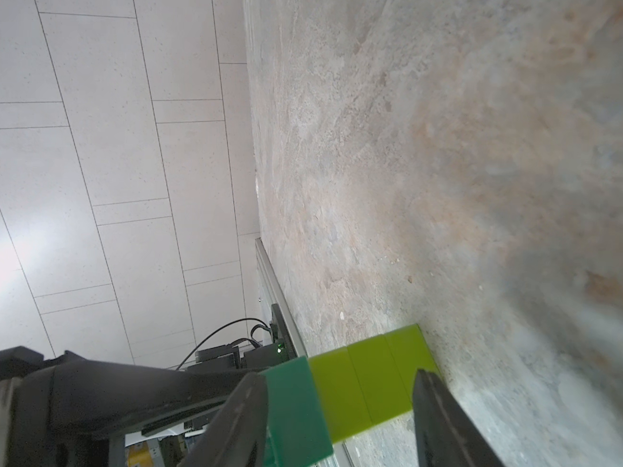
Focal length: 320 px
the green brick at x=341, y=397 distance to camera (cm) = 13.9
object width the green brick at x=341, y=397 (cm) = 1.8
